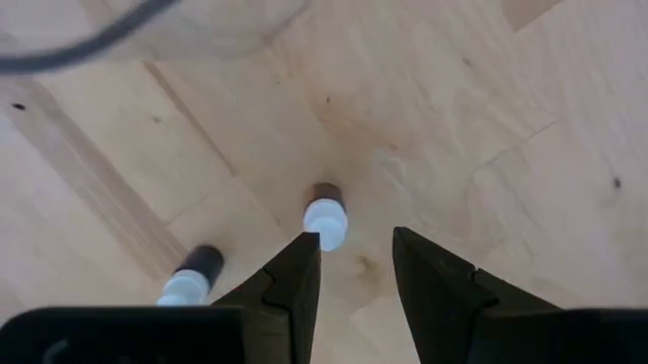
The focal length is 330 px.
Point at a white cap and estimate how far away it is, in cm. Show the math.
Pixel: (325, 215)
Endpoints: (311, 204), (343, 241)
Span in the image = √((343 − 311)² + (241 − 204)²) = 49 px
Real span ≈ 2.1 cm
Distance from the camera = focal length × real span / span in the image = 330 × 2.1 / 49 = 14.1 cm
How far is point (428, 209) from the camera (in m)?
0.17
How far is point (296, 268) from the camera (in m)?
0.07
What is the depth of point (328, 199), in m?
0.16
